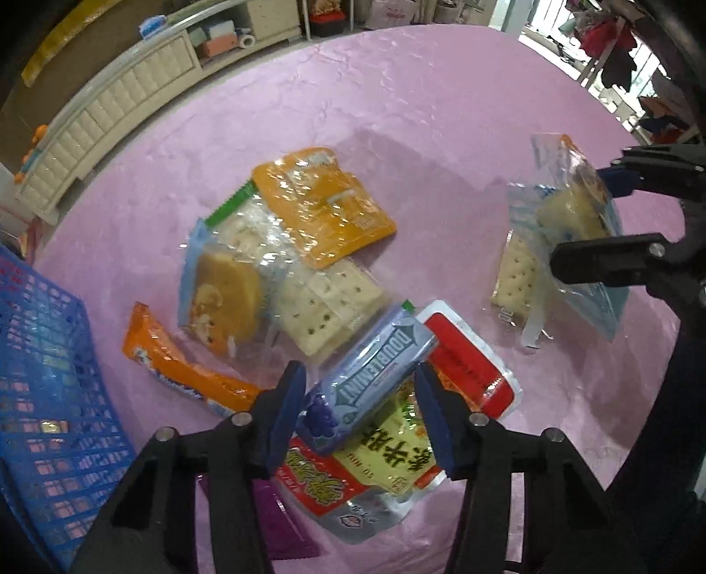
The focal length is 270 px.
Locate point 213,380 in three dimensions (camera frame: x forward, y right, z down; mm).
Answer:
(118, -72, 40)

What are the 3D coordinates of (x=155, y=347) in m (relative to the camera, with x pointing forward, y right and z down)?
(0.117, -0.111, 0.026)

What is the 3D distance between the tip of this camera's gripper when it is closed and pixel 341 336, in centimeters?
2.0

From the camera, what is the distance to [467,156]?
7.13 inches

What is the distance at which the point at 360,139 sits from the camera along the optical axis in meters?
0.184

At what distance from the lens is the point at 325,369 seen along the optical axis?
0.140 metres

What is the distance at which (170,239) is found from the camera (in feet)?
0.532

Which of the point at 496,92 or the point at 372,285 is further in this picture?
the point at 496,92

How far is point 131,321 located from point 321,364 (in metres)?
0.120

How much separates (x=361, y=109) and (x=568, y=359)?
25.5 cm

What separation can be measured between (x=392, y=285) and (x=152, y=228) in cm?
19.0

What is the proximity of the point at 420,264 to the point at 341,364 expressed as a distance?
0.077 m

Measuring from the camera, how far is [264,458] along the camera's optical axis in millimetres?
64

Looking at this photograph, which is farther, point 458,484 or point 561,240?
point 458,484

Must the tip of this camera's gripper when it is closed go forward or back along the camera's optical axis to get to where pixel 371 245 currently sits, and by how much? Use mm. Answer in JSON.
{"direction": "forward", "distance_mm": 29}

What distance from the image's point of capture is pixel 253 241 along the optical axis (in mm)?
144

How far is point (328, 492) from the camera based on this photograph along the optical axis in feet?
0.382

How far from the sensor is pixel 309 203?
15.0 centimetres

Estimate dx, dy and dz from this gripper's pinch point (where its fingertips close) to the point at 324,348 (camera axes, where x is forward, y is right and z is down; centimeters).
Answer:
(0.7, -1.7, -1.0)

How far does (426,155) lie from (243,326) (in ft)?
0.564

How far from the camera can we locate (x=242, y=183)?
0.568 feet

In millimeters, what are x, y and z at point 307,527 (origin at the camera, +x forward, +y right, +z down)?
(114, -29, 133)

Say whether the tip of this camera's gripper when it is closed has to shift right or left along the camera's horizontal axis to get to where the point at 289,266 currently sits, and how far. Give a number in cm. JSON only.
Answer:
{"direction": "left", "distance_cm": 3.6}

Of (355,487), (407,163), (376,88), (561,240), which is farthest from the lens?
(376,88)

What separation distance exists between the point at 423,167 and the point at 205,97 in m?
0.262

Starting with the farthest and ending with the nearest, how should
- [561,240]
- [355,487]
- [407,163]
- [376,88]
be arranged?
[376,88] > [407,163] > [355,487] > [561,240]

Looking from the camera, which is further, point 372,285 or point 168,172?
point 168,172
